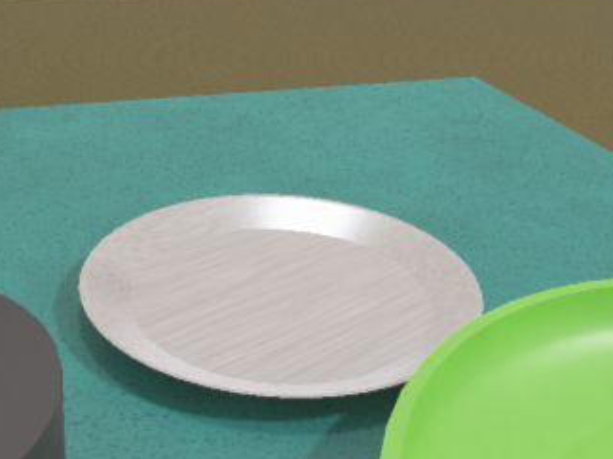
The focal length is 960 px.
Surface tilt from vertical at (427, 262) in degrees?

64 degrees.

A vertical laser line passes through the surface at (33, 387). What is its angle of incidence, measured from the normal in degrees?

0 degrees.

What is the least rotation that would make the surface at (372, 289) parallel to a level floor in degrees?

0 degrees.

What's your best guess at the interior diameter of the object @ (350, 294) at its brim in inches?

5.8 in.

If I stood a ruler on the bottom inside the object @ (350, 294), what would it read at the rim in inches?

0.3 in.

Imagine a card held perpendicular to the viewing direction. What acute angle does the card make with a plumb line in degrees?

26 degrees.

